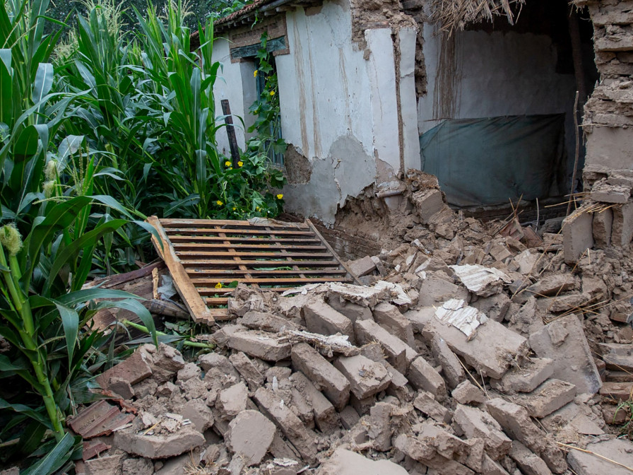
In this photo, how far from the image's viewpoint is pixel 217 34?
8.89 meters

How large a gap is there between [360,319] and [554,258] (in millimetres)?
1852

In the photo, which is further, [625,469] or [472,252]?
[472,252]

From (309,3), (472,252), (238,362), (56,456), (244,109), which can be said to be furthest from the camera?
(244,109)

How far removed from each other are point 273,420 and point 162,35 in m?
4.70

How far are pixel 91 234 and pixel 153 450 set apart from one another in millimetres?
948

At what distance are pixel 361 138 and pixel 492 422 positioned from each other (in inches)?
153

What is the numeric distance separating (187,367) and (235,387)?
1.00 feet

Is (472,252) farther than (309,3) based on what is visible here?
No

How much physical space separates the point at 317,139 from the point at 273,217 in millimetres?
1060

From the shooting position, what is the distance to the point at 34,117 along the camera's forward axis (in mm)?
2851

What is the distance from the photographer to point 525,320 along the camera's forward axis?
13.4ft

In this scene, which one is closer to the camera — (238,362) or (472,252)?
(238,362)

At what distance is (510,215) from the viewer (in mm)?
6649

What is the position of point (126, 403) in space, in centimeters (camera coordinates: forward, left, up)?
(291, 87, -75)

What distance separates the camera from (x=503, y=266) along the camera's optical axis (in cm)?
470

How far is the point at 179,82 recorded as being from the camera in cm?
558

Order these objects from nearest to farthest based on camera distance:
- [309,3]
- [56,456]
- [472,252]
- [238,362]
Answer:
1. [56,456]
2. [238,362]
3. [472,252]
4. [309,3]

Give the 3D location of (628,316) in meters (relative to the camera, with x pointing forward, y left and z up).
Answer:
(4.30, -2.27, -0.56)

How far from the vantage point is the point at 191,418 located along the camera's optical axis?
2.90 meters

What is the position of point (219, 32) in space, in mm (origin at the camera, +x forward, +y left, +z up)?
(8713, 1404, 3023)

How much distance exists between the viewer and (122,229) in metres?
5.01

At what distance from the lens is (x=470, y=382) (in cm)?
323
